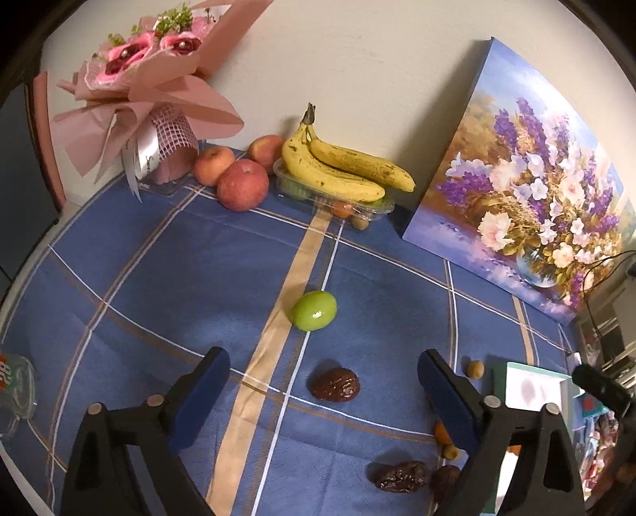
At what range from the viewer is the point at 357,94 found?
311 mm

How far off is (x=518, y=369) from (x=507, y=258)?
0.206m

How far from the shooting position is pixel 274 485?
0.524 feet

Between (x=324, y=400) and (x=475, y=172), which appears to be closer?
(x=324, y=400)

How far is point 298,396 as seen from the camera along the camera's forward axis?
217 mm

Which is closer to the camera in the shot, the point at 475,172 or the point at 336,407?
the point at 336,407

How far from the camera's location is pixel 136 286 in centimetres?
22.8

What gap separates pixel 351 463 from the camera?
0.188 metres

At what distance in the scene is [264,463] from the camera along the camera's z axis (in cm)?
17.1

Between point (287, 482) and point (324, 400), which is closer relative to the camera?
point (287, 482)

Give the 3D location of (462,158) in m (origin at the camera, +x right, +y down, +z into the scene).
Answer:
(0.209, -0.179, 0.286)

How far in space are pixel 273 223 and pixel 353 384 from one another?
23.9 cm

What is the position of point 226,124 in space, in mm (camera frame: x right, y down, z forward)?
(-105, -171, 216)

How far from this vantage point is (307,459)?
182 millimetres

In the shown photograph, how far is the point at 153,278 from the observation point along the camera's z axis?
0.789ft

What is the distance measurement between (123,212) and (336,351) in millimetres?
375

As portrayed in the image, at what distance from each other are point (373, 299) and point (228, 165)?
0.917 ft

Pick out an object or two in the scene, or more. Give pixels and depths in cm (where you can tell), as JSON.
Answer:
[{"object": "green fruit", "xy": [314, 310], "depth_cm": 24.2}, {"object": "glass", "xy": [16, 390]}, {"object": "pink bouquet", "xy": [151, 99]}, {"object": "flower painting", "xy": [528, 206]}, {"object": "clear plastic box", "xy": [358, 208]}, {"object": "dark date", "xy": [335, 384], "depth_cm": 21.1}]
